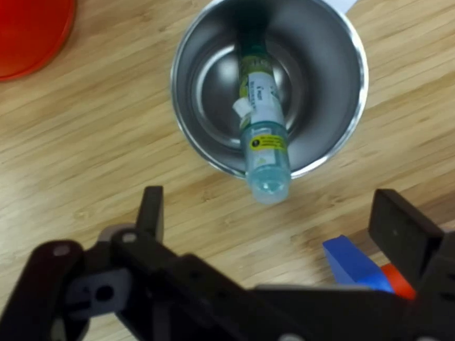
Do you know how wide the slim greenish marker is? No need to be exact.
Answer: 2 centimetres
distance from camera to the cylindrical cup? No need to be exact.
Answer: 20 centimetres
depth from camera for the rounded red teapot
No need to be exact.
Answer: 21 centimetres
